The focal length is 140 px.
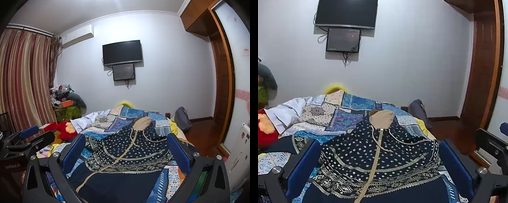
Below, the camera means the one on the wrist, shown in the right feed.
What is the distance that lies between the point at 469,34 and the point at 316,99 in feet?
8.678

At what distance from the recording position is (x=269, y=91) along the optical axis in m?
1.497

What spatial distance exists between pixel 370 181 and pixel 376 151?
193 mm

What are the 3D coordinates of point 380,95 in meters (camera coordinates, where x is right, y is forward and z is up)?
(-0.036, 1.964, 0.077)

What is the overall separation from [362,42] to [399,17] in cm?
63.0

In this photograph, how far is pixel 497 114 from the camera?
110.3 cm

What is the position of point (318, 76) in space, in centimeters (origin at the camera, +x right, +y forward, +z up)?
(-82.8, 166.2, 31.2)

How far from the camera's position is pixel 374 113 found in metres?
0.865

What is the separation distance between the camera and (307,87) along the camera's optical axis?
1660 millimetres

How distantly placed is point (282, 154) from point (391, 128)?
0.536m

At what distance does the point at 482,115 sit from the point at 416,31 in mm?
1632

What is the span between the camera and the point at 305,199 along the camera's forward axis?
310 millimetres

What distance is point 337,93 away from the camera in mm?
1073

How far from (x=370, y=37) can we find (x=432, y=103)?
142.2cm

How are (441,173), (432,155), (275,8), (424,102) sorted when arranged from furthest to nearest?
(424,102) → (275,8) → (432,155) → (441,173)

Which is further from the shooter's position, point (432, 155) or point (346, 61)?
point (346, 61)

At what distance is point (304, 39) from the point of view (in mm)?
1460

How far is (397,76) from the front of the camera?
1.941 metres

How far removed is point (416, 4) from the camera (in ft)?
5.469

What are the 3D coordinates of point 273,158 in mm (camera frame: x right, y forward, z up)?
(-416, 387, -219)

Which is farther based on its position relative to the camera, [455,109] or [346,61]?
[455,109]

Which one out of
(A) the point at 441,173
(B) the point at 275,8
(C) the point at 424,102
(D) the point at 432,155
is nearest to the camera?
(A) the point at 441,173
